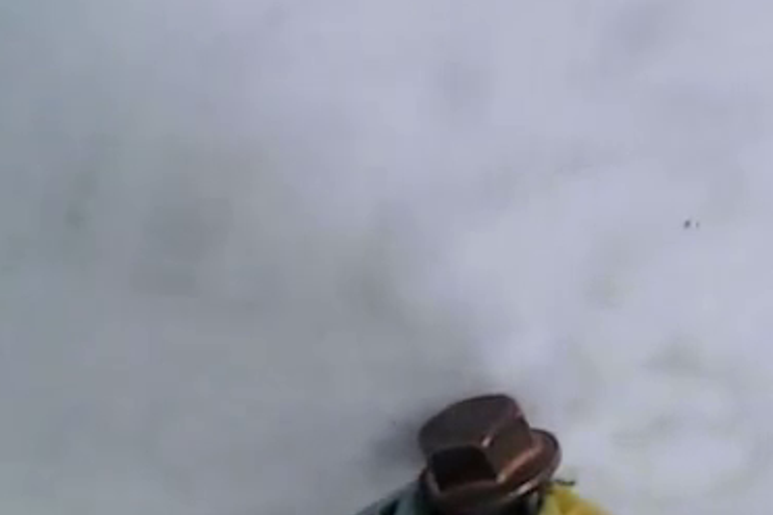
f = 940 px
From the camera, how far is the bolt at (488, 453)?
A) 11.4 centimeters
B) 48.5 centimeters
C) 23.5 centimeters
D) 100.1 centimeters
A
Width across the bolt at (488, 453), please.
1.6 centimeters
